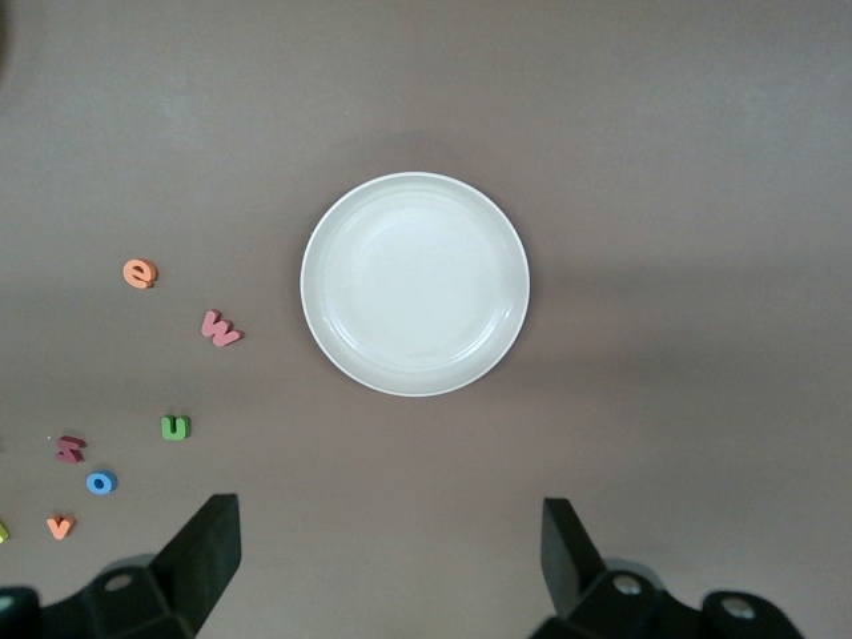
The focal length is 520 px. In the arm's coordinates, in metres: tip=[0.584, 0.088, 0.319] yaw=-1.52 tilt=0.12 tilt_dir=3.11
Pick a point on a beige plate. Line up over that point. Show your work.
Beige plate: pixel (413, 285)
Spot straight below the gripper: (417, 307)
Error right in the image ≈ -0.003 m
Error up in the image ≈ 0.020 m
Image right, in the arm's axes = (cos(yaw), sin(yaw)) = (cos(-1.52), sin(-1.52)) = (0.051, -0.999)
Image up, in the arm's axes = (-sin(yaw), cos(yaw)) = (0.999, 0.051)
Move = error right × image right + error up × image up = -0.003 × (0.051, -0.999) + 0.020 × (0.999, 0.051) = (0.020, 0.004) m
Target = tip + move = (0.584, 0.088) + (0.020, 0.004) = (0.604, 0.092) m
Length of the move = √(0.020² + 0.004²) = 0.02040 m
Lined up already (within 0.02 m)? 0.02040 ≥ 0.02, so no
